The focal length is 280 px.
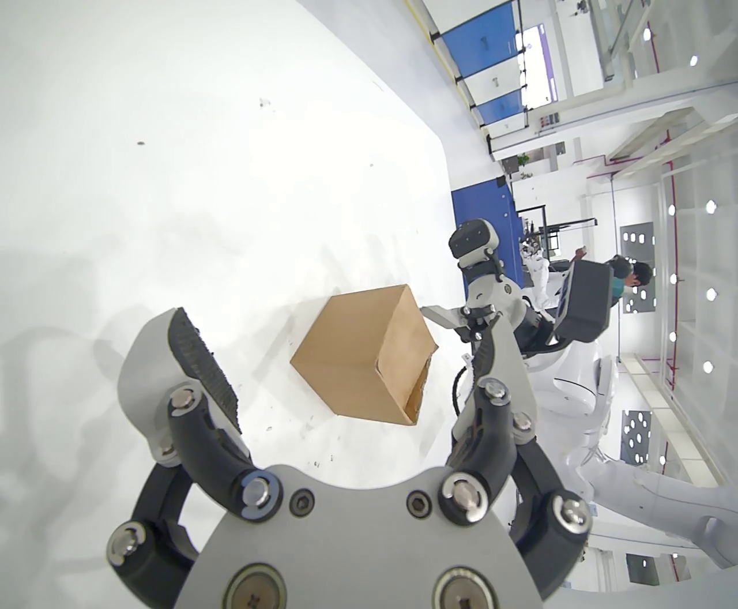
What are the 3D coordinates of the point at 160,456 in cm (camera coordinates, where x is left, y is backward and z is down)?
(5.4, -7.2, 3.9)

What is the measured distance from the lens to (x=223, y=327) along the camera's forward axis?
0.572ft

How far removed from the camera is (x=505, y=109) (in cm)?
458.0

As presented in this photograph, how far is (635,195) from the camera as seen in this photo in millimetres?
5014

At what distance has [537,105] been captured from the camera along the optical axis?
187.66 inches

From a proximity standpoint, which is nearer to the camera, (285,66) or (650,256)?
(285,66)

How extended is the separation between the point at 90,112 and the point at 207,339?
0.419ft

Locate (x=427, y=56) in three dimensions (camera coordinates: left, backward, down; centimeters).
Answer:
(-79.1, -304.2, -295.5)

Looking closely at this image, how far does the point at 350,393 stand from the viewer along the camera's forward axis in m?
0.215

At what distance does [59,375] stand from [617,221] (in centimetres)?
758.6

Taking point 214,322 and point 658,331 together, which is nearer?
point 214,322

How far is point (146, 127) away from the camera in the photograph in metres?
0.142

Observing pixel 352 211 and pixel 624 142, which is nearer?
pixel 352 211

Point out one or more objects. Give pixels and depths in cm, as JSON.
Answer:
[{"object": "carton", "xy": [362, 357], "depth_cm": 18.7}]

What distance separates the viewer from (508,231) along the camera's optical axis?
2.371ft

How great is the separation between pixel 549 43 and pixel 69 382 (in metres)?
7.230

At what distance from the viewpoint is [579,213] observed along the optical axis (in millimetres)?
5417

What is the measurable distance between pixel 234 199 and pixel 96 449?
0.523 ft
